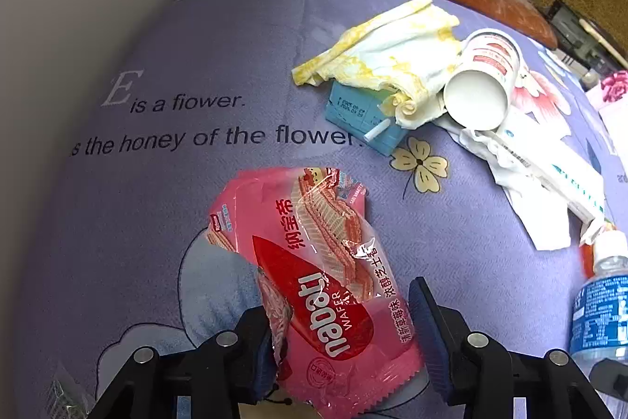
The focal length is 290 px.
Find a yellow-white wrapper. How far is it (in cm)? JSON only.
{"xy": [390, 43], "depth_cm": 16.2}
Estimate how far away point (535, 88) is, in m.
0.265
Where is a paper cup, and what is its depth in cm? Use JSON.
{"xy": [481, 91], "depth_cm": 15.2}
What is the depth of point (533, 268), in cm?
16.4
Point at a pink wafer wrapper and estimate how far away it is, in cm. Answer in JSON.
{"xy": [326, 283], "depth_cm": 10.0}
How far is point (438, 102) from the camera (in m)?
0.150
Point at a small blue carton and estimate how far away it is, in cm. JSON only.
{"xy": [359, 115], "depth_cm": 15.5}
